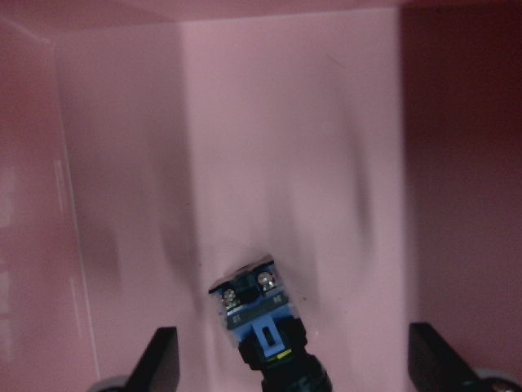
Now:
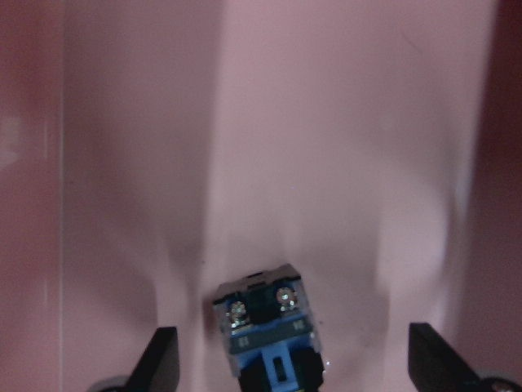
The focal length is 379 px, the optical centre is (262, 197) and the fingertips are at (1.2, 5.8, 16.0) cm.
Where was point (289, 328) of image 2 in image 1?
[270, 302]
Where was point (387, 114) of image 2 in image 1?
[326, 121]
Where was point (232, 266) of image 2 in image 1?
[224, 264]
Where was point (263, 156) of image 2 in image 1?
[234, 171]
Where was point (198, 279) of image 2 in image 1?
[198, 278]
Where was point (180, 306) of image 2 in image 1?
[187, 301]
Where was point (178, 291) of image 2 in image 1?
[183, 289]
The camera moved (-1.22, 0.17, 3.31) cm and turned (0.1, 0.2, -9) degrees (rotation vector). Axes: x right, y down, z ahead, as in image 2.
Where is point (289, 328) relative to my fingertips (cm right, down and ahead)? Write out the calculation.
Match in image 1: (270, 302)
Lens distortion: small
Without the rotation = (270, 302) rotated by (-0.1, -0.2, 9) degrees = (252, 303)
Shift in x = 252 - 289 = -37 px
Pixels from centre = 252 - 262 = -10 px
Depth = (focal length * move right - pixels from centre * move ahead) / shift = (379 * (-1.22) - (-10) * 3.31) / (-37) = (-462.38 - (-33.1)) / (-37) = -429.28 / (-37) = 11.6 cm
Right of the camera = (x - centre x) * depth / focal length = (289 - 262) * 11.6 / 379 = 0.8 cm
Down from the camera = (y - centre y) * depth / focal length = (328 - 197) * 11.6 / 379 = 4.0 cm
Offset = (right, down, depth) - fingertips = (0.8, 4.0, 11.6) - (1.2, 5.8, 16.0) = (-0.4, -1.8, -4.4) cm
Would the fingertips close on that exact spot? no
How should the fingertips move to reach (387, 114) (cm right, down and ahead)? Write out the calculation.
Match in image 1: (326, 121)
Lens distortion: small
Without the rotation = (326, 121) rotated by (-0.1, -0.2, 9) degrees = (336, 133)
Shift in x = 336 - 387 = -51 px
Pixels from centre = 336 - 262 = 74 px
Depth = (focal length * move right - pixels from centre * move ahead) / shift = (379 * (-1.22) - 74 * 3.31) / (-51) = (-462.38 - 244.94) / (-51) = -707.32 / (-51) = 13.9 cm
Right of the camera = (x - centre x) * depth / focal length = (387 - 262) * 13.9 / 379 = 4.6 cm
Down from the camera = (y - centre y) * depth / focal length = (114 - 197) * 13.9 / 379 = -3.0 cm
Offset = (right, down, depth) - fingertips = (4.6, -3.0, 13.9) - (1.2, 5.8, 16.0) = (3.4, -8.8, -2.1) cm
Would the fingertips close on that exact spot? no
